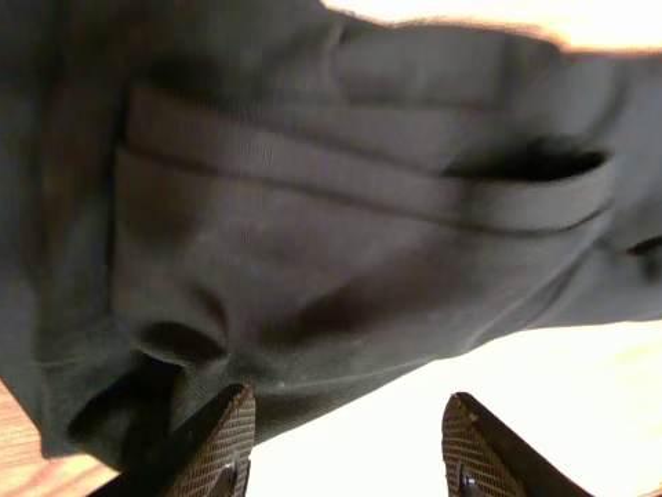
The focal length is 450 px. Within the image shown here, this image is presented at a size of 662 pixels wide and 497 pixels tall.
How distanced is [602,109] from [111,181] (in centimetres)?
19.1

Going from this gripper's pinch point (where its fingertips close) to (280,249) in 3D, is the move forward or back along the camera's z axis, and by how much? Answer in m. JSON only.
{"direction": "forward", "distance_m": 0.085}

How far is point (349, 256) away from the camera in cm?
18.8

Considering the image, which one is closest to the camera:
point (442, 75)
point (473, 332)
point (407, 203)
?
point (442, 75)

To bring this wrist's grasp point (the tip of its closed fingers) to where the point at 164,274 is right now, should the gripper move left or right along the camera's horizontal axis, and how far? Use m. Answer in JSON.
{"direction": "left", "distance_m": 0.065}

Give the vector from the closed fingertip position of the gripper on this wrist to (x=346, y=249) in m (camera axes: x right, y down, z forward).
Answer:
(0.003, -0.034, 0.091)

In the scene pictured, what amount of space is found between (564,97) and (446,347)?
0.120 metres

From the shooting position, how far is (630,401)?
28.6cm

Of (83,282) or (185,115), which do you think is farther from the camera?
(83,282)

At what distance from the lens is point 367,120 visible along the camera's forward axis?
0.535ft

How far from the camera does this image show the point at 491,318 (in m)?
0.207

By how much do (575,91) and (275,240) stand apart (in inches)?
5.22

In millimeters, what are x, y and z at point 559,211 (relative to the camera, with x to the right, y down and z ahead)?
(98, -16, 188)

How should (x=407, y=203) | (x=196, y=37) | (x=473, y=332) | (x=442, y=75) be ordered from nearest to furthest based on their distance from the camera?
1. (x=196, y=37)
2. (x=442, y=75)
3. (x=407, y=203)
4. (x=473, y=332)

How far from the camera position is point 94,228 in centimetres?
16.1

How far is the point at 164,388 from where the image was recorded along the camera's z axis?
0.653 ft

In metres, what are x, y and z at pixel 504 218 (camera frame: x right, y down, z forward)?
(0.073, -0.012, 0.185)

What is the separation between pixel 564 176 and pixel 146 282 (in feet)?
0.574

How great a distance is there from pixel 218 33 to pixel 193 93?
21 mm

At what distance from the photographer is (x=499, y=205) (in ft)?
0.597

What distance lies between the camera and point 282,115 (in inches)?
6.14

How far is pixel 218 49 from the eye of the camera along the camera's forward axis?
0.466ft

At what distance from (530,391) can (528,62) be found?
0.185 m

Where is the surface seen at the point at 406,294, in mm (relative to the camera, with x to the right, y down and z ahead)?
(33, 20, 196)

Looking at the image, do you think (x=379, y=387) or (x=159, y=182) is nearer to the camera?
(x=159, y=182)

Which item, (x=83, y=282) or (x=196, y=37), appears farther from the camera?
(x=83, y=282)

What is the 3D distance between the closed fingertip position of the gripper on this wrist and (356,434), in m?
0.163
